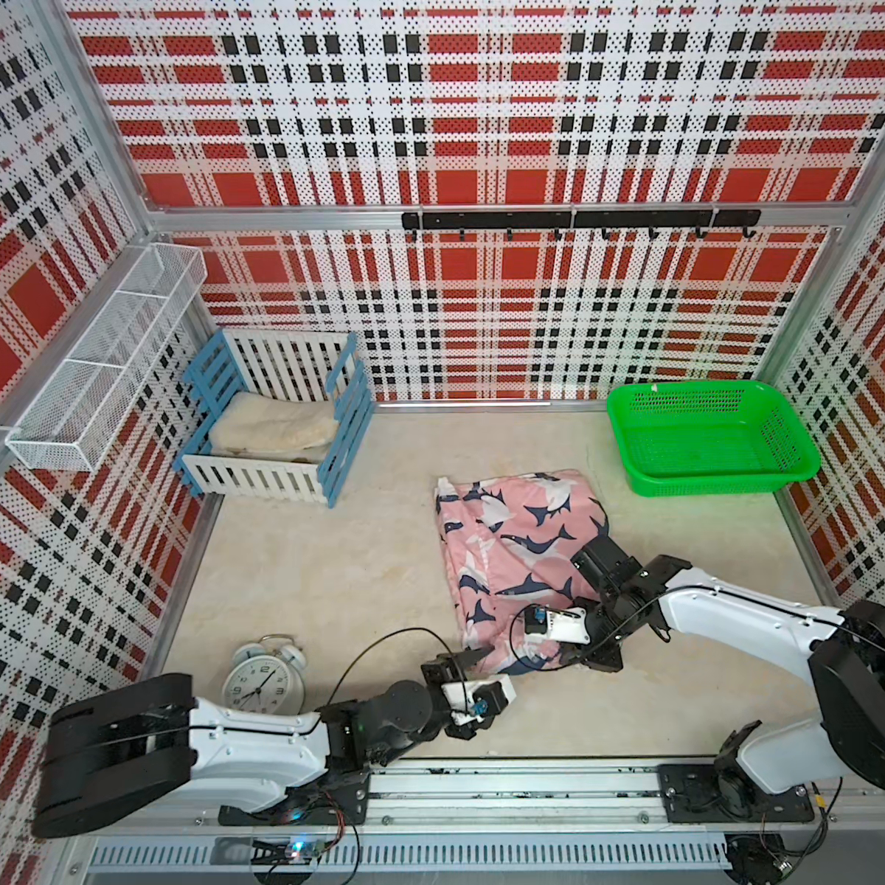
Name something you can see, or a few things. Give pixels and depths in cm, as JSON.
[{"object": "beige folded towel", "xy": [248, 422], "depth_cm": 114.0}, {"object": "white wire mesh shelf", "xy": [74, 414], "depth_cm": 70.5}, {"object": "green plastic basket", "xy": [703, 438], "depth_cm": 119.5}, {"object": "blue and white slatted crate", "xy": [275, 411], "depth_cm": 117.5}]
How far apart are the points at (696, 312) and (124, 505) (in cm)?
111.1
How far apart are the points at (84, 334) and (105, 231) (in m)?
0.21
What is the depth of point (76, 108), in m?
0.77
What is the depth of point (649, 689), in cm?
85.1
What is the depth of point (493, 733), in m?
0.81
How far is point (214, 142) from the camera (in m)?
0.83
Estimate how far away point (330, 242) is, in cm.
97.7
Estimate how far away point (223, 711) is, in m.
0.51
